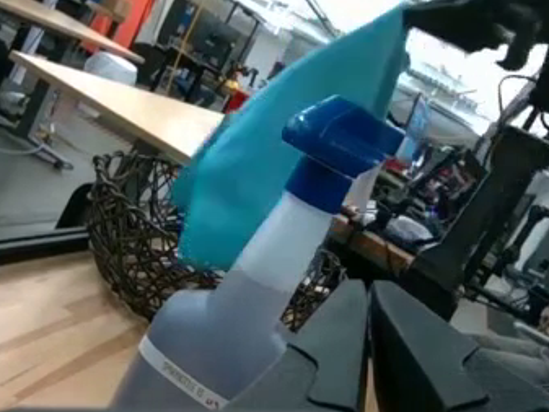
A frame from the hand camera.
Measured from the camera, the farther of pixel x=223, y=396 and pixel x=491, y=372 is pixel x=223, y=396.
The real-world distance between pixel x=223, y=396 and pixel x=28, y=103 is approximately 389.2 cm.
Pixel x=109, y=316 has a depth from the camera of 52.0 cm.
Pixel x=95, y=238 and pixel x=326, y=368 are 52.8 cm apart.
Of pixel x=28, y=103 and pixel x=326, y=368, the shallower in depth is pixel x=326, y=368.
